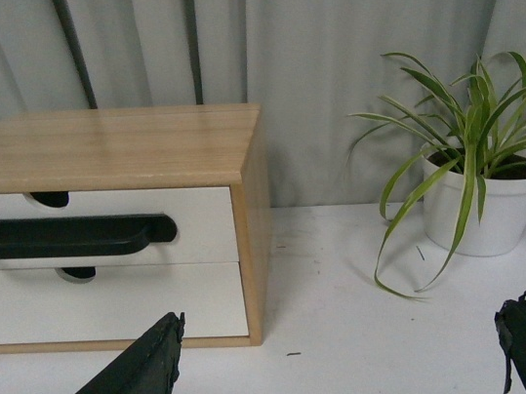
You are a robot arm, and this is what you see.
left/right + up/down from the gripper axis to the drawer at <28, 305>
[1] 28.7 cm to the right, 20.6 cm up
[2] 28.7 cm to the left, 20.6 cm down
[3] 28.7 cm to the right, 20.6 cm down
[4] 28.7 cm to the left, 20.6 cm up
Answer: 2
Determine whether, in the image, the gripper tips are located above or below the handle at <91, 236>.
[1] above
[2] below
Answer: 2
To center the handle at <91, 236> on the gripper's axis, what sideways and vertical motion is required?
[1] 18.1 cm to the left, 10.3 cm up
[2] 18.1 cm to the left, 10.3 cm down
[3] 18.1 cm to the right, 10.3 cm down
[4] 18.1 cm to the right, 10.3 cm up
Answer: 2
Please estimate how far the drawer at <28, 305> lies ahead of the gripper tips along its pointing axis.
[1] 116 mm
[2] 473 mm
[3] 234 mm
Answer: 3
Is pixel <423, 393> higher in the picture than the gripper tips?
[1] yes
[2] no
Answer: 2
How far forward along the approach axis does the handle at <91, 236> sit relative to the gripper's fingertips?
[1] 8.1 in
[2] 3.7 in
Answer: 1
